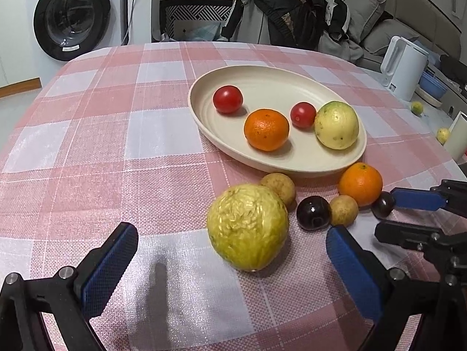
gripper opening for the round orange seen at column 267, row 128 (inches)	1.6
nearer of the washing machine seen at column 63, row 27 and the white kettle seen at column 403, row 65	white kettle
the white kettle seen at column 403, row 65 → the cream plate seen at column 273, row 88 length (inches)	26.6
